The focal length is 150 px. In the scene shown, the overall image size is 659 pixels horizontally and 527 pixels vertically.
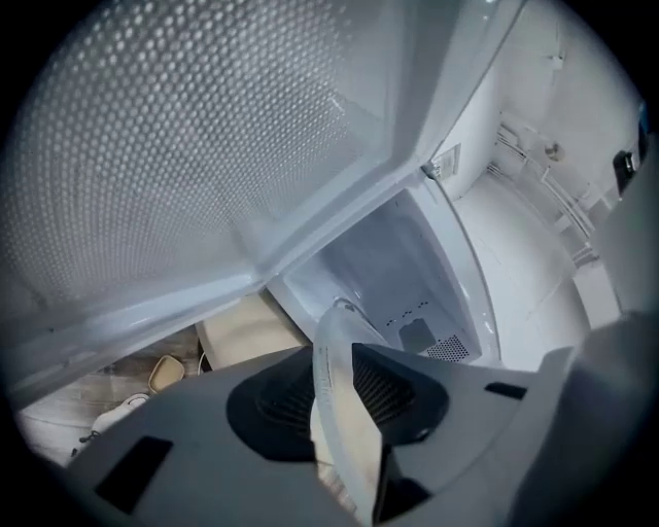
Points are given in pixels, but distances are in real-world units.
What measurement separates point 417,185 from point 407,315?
358 mm

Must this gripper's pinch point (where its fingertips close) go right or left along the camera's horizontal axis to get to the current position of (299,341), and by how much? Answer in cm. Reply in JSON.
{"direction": "left", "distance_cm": 5.6}

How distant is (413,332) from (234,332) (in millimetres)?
359

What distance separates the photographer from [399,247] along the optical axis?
385mm

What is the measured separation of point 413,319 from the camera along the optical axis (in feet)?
1.197

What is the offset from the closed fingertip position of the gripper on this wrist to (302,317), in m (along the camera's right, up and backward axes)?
(-0.048, -0.015, -0.088)

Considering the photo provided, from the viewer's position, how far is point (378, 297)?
0.440 metres

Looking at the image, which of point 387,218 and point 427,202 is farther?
point 387,218

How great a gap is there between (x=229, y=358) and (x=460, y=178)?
7.919 feet

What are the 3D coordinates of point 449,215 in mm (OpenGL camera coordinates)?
(124, 53, -137)

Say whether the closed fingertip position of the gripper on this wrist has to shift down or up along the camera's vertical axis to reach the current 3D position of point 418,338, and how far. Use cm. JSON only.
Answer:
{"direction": "down", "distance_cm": 10.7}

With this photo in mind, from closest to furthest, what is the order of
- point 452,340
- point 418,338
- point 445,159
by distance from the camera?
point 452,340, point 418,338, point 445,159

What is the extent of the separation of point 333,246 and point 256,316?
0.287 metres

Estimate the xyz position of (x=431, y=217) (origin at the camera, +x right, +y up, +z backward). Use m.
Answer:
(0.104, 0.051, -0.143)

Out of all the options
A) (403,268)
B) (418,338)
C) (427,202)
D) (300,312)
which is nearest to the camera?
(427,202)

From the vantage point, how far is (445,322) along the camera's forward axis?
28.5 centimetres

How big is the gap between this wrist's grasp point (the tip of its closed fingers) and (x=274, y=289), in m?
0.121

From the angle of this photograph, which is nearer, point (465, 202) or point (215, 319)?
point (215, 319)

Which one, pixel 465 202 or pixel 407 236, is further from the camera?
pixel 465 202

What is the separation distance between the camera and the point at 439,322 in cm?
29.8

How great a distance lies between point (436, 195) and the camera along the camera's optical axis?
135mm

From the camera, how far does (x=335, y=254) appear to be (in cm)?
43.1

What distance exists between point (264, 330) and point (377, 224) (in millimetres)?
348

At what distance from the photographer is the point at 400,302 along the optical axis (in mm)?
424

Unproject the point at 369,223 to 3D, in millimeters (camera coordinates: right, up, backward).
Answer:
(96, 111, -393)

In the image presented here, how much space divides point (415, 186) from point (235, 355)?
258 mm

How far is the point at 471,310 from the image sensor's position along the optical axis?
0.512ft
